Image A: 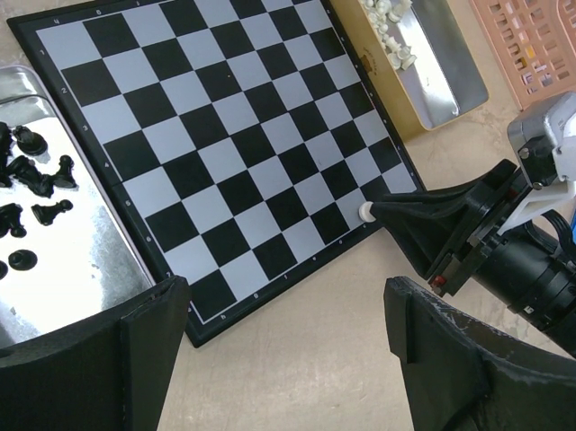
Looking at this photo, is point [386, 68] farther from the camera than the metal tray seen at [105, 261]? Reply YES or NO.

YES

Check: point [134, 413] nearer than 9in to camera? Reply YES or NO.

YES

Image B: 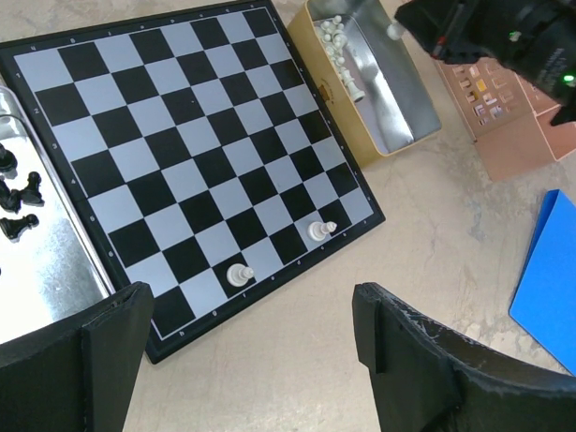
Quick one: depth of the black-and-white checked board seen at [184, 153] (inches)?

14.2

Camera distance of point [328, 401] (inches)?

15.2

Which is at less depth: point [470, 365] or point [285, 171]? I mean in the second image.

point [470, 365]

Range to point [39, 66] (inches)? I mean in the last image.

12.7

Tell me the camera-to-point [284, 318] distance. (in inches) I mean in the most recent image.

15.2

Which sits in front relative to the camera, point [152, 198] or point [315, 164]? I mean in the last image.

point [152, 198]

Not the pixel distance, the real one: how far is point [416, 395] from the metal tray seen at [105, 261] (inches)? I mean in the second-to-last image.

10.4

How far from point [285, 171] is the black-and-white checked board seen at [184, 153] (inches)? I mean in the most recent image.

4.0

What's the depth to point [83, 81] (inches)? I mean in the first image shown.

12.0

